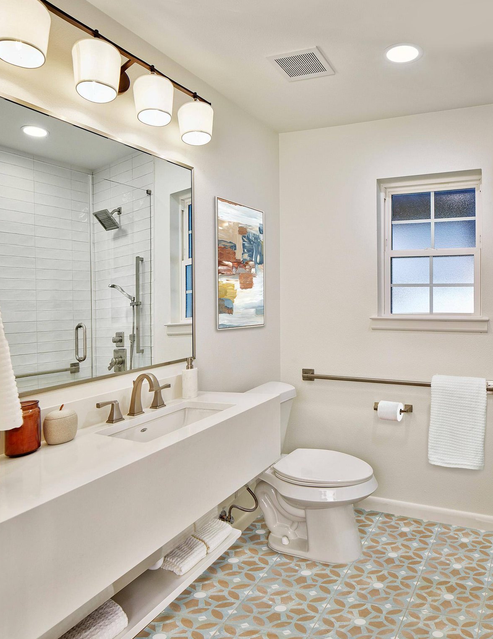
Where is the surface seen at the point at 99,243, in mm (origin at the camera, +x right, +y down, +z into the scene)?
(-521, -269, 1691)

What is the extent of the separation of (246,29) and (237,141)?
0.77 m

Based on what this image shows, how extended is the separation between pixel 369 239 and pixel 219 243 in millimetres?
957

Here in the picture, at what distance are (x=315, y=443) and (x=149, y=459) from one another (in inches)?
73.6

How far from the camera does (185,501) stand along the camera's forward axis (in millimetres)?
1478

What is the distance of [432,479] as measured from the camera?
2.69 m

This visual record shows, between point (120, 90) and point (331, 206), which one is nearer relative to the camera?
point (120, 90)

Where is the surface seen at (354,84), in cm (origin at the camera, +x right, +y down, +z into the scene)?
(53, -114, 231)

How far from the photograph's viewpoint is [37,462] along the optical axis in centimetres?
128

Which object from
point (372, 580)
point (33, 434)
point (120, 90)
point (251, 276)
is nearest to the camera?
point (33, 434)

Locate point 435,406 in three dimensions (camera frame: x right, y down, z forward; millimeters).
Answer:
(1030, 474, 2592)

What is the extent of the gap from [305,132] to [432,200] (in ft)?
2.88

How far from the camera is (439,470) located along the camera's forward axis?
8.76ft

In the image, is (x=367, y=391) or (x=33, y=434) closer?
(x=33, y=434)

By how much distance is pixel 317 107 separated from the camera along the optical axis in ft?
8.51

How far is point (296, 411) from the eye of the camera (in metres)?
3.06

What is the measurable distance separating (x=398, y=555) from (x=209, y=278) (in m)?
1.64

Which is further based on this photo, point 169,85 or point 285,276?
point 285,276

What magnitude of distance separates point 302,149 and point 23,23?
198 cm

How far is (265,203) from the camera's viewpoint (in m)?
2.89

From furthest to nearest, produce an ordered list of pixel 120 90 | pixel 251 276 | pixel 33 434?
pixel 251 276 → pixel 120 90 → pixel 33 434

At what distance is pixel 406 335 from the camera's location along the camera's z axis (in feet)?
8.98

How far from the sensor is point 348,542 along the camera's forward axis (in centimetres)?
228
